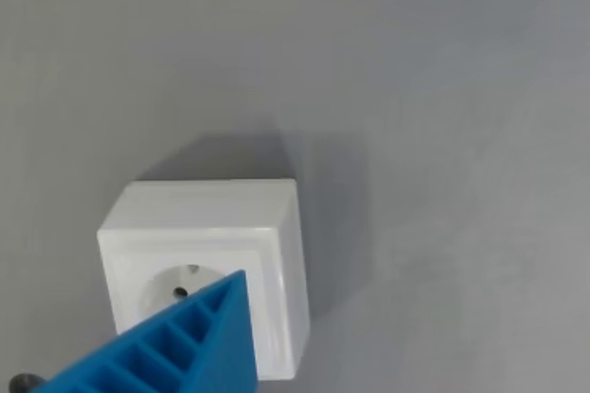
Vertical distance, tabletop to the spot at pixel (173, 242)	0.05 m
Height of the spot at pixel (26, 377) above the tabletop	0.00 m
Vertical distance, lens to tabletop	0.34 m
